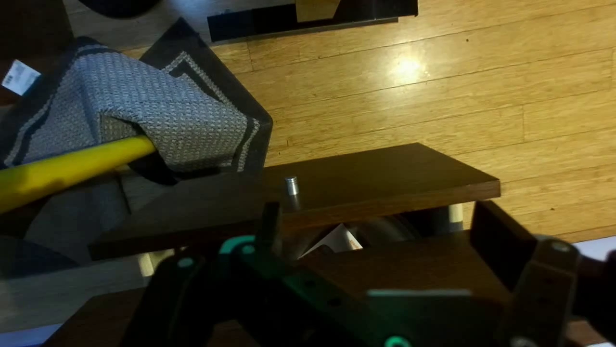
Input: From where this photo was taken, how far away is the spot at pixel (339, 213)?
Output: 29.0 centimetres.
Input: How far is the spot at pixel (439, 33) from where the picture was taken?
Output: 116.6 centimetres.
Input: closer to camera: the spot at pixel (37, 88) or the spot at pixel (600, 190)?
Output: The spot at pixel (37, 88).
